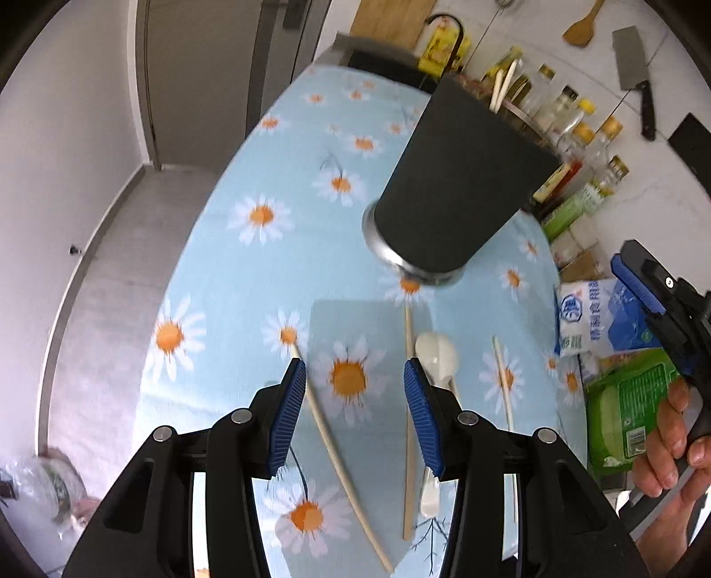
Q: What's the distance from my viewpoint to the spot at x=529, y=301? Answer in a sentence.
A: It's roughly 29.4 cm from the lens.
Q: is the spot at x=205, y=227 nearer to camera compared to the spot at x=147, y=140
A: Yes
Q: distance camera the spot at x=339, y=491
Answer in a sentence.
A: That's 15.2 cm.
Q: Give me the range from the camera to the spot at x=125, y=231. Tell me briefly.
A: 102.7 cm from the camera.
Q: How far away does the spot at x=510, y=506 sit from the point where this was shot? Answer in a sentence.
A: It's 17.0 cm away.
Q: How far from the camera would you say the spot at x=246, y=81 is? Tell me briefly.
A: Close to 88.5 cm.
Q: How far apart, point to point, are the spot at x=510, y=506 and the spot at x=246, y=81? Tell me briefly.
A: Close to 152.6 cm.
